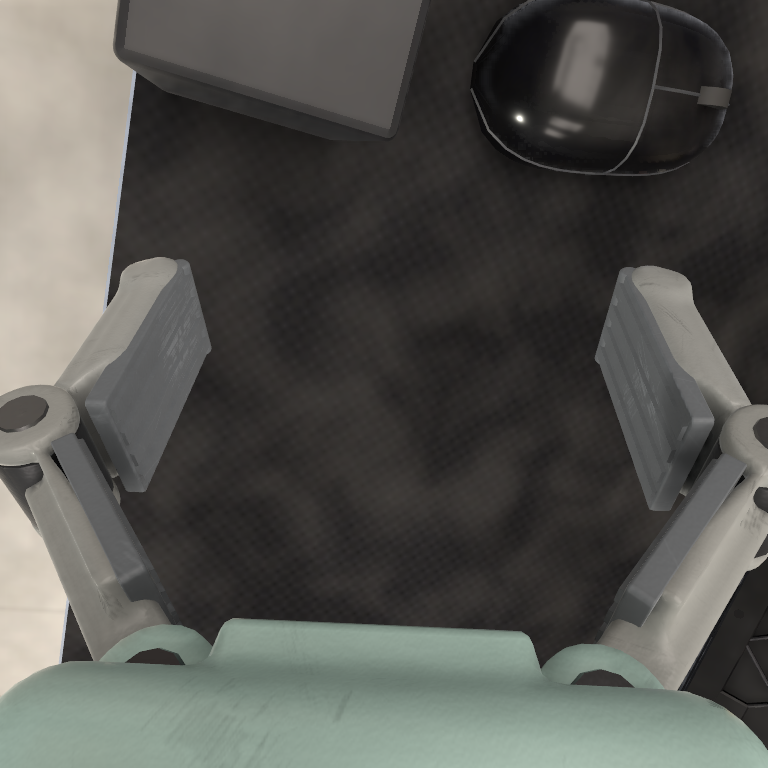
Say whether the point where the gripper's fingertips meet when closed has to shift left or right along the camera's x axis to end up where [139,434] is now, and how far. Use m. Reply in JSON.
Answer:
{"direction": "left", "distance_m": 0.048}

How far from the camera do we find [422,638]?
0.203ft

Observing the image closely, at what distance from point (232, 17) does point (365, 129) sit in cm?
3.6

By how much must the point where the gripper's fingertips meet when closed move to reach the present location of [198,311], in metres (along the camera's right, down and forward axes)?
(-0.045, -0.001, 0.002)

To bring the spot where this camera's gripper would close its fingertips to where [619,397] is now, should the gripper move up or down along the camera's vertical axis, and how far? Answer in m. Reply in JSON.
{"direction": "down", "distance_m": 0.018}

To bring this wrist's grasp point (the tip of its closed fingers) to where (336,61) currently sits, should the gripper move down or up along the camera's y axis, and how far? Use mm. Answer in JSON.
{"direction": "up", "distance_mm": 58}

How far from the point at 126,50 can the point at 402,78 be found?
60mm

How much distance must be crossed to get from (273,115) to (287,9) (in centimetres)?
4.1

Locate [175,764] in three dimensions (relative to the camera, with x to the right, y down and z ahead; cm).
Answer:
(-1.7, 3.0, 4.9)

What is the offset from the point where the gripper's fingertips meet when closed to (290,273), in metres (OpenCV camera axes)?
(-0.041, -0.029, 0.113)

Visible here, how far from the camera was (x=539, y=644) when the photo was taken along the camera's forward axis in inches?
14.07

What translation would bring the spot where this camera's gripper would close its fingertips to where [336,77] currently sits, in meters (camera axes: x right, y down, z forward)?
(-0.014, -0.055, 0.005)

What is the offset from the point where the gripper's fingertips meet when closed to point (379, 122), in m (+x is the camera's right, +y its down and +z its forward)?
(-0.005, -0.047, 0.011)

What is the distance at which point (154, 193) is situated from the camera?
8.93 inches

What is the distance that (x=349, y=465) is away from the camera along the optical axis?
0.286m

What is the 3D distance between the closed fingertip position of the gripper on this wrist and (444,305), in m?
0.136

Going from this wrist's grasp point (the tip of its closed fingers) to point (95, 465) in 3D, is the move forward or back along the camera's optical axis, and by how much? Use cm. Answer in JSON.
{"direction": "back", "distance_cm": 4.3}

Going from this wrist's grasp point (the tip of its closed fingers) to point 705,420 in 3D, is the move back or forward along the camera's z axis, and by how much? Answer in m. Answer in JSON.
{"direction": "back", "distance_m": 0.040}

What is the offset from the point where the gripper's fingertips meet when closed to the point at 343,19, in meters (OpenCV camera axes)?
(-0.013, -0.066, 0.002)

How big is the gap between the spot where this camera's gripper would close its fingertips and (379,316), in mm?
129
